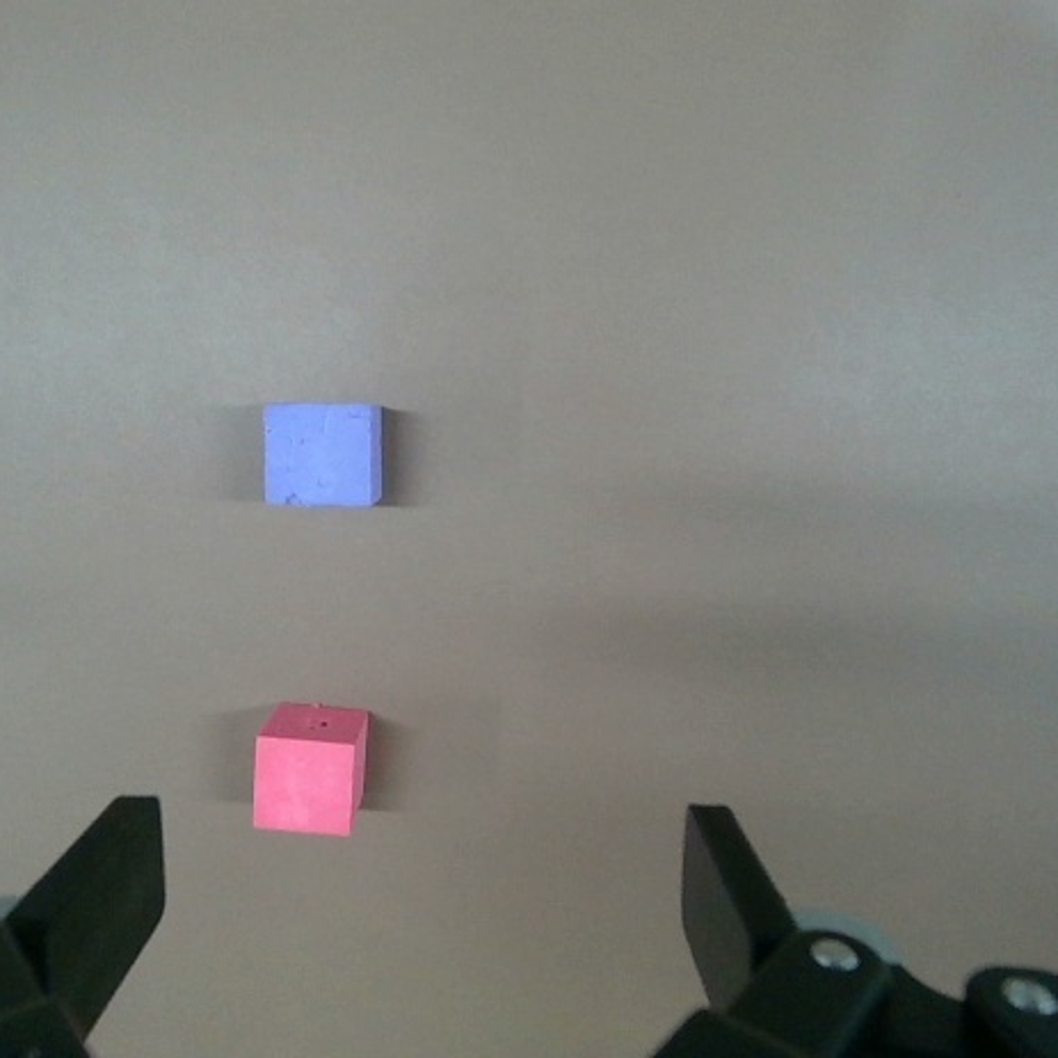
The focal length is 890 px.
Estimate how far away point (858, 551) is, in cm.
57.6
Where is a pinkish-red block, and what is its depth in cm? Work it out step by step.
Location: (314, 743)
Edges: (303, 830), (315, 705)
Span in the image = √((315 - 303)² + (830 - 705)²) = 126 px
Actual span ≈ 7.8 cm
Distance from the camera = focal length · actual span / span in the image = 890 · 7.8 / 126 = 55.1 cm
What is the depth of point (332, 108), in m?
0.54
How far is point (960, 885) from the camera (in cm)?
60.3
